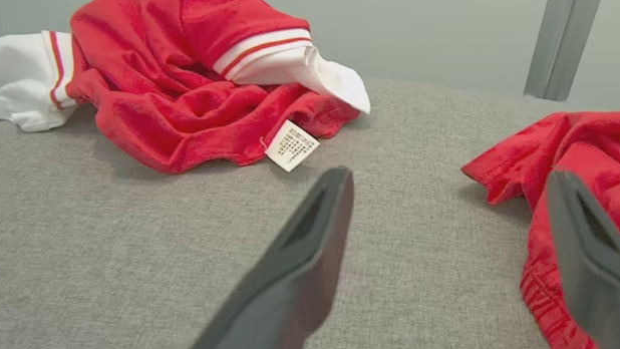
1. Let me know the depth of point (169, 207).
About 0.296 m.
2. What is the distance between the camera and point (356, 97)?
About 0.355 m.
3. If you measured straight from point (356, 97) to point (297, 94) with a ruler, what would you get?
About 0.041 m.
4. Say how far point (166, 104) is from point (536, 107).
About 0.303 m.
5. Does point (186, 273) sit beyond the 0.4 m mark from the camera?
No.
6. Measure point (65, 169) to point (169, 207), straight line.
About 0.078 m.
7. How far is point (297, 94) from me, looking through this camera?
About 0.352 m.
